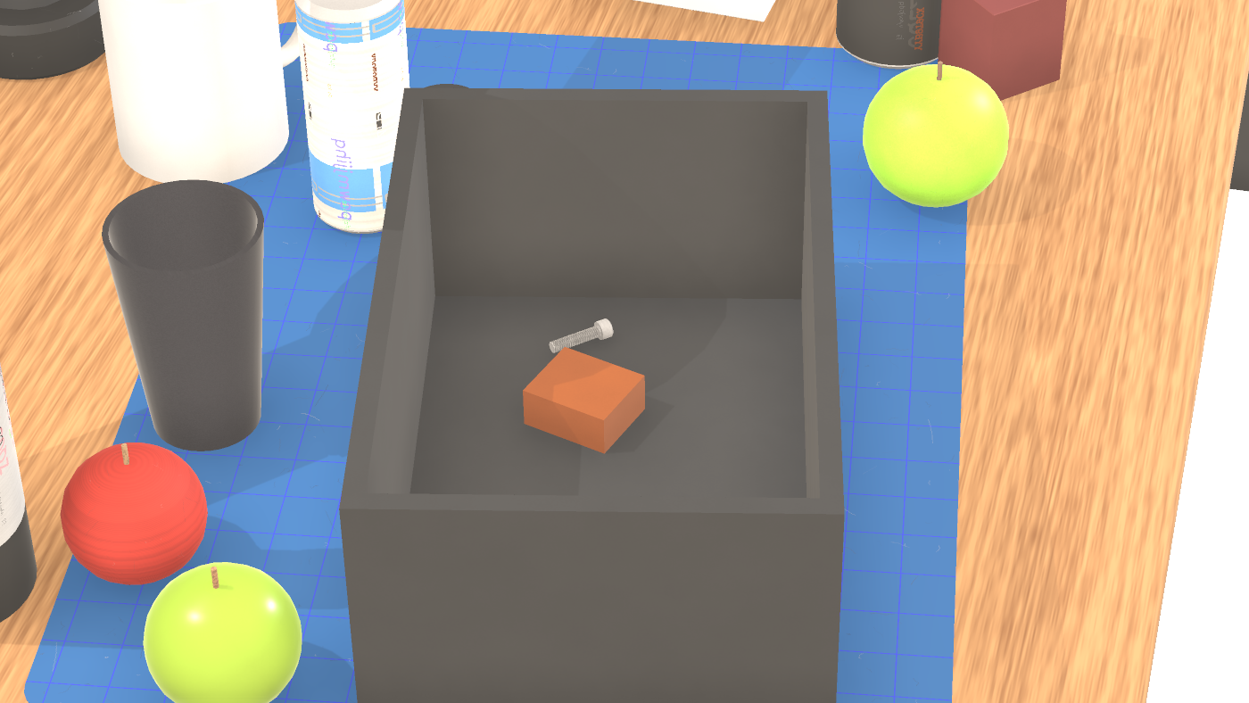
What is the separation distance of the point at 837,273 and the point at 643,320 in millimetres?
105

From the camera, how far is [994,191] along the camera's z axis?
1573mm

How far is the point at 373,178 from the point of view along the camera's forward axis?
1525 millimetres

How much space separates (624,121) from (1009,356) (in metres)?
0.22

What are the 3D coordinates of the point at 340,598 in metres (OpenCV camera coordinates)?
(-0.125, 0.109, 1.339)

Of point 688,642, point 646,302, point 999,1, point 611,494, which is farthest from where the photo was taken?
point 999,1

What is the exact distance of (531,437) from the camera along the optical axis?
1.42 metres

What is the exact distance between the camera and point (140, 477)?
1316 mm

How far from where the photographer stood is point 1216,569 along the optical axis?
2.45 meters

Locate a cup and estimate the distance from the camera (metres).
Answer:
(193, 310), 1.355 metres

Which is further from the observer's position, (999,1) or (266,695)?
(999,1)

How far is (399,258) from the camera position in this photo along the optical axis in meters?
1.33

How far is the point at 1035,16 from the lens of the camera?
1.61m

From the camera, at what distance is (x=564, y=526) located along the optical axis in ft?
3.96

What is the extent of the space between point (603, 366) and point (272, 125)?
270 millimetres

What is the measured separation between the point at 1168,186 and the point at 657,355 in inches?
11.82

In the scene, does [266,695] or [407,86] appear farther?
[407,86]

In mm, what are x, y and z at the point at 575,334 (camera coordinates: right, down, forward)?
(-23, -8, 1467)

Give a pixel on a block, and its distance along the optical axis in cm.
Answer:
[583, 400], 140.8 cm
